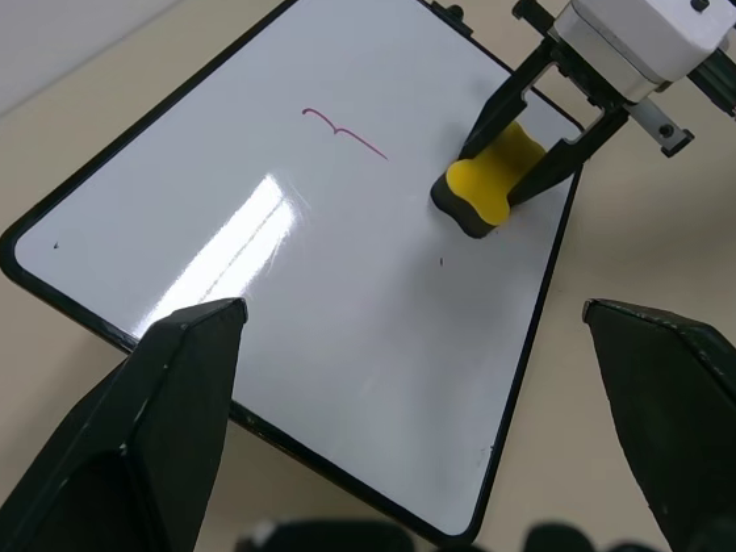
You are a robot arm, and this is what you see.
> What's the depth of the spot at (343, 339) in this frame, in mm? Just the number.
213
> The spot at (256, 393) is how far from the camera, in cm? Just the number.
19
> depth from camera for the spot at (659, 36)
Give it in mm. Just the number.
153
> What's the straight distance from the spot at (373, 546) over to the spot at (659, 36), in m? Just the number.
0.17
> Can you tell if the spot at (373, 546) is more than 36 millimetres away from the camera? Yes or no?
yes
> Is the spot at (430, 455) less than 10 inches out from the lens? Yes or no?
yes
